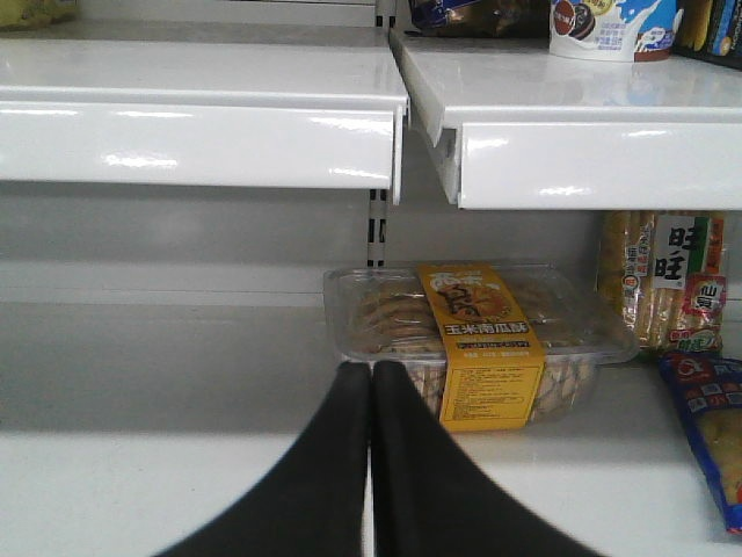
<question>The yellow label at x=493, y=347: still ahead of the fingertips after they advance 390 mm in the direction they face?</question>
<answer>No.</answer>
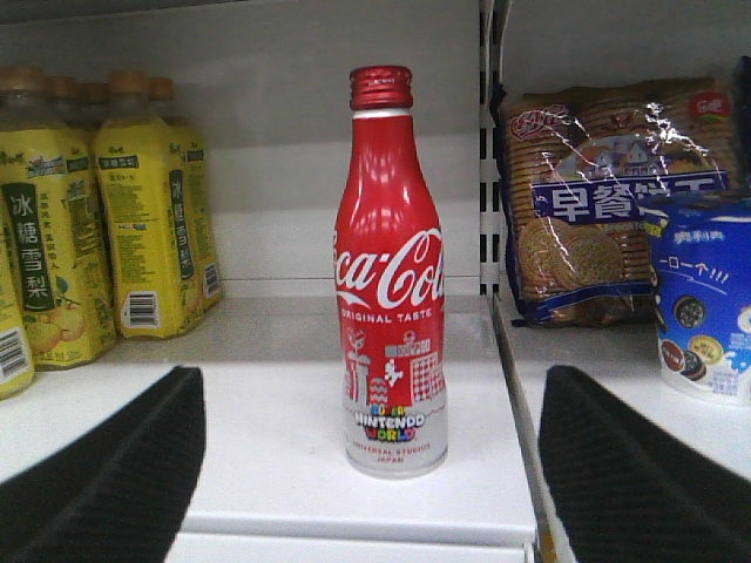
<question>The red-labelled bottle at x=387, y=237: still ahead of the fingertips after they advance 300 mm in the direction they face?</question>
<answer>No.</answer>
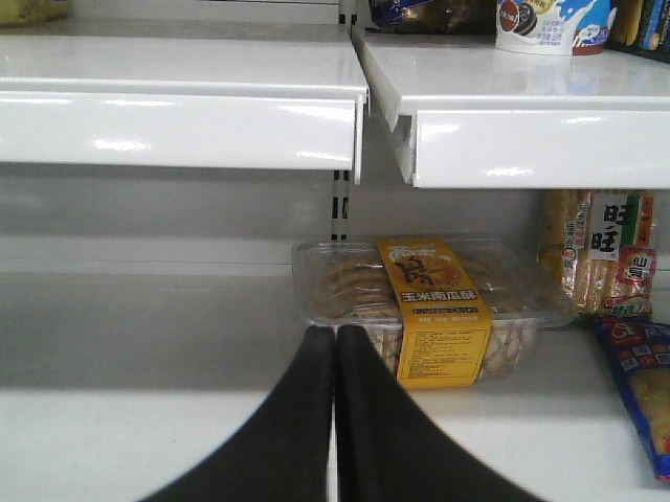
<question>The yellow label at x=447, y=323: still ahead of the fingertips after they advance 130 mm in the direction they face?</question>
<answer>Yes.</answer>
